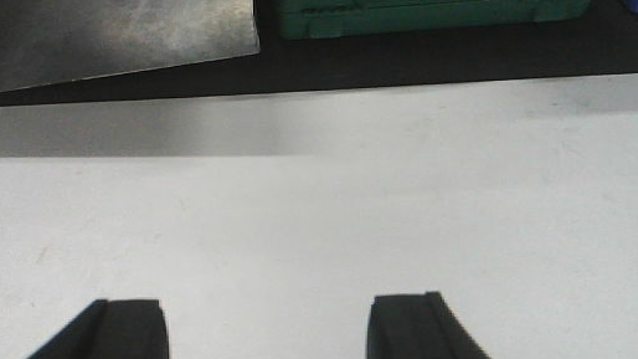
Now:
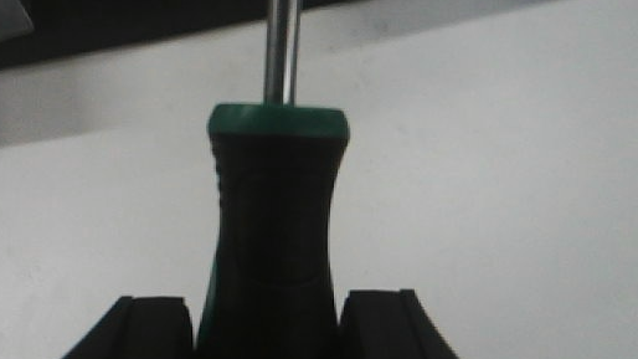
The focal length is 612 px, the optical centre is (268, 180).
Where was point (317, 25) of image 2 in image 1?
[514, 92]
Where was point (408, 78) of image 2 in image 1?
[614, 152]
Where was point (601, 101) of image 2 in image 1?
out of view
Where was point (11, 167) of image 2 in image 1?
[211, 174]
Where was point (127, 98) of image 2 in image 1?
[321, 133]
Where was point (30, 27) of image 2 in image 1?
[257, 49]
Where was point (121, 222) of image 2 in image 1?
[306, 237]
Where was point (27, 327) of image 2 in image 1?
[210, 312]
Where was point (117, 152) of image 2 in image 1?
[308, 176]
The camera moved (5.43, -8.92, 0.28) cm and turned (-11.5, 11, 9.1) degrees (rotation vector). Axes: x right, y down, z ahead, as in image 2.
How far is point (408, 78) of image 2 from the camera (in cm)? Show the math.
Same point in image 1: (614, 152)
Lens distortion: small
Corrected for the turn = (614, 152) rotated by (11.5, -11, -9.1) degrees = (465, -10)
Parallax in y = -10 - 78 = -88 px
Pixels from centre = -10 - 180 = -190 px
Depth = (focal length · move down - pixels from centre · move ahead) / parallax = (612 · (-8.92) - (-190) · 0.28) / (-88) = (-5459.04 - (-53.2)) / (-88) = -5405.84 / (-88) = 61.4 cm
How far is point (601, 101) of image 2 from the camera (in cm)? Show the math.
Same point in image 1: out of view, so can't triangulate
Estimated depth ≈ 60.5 cm
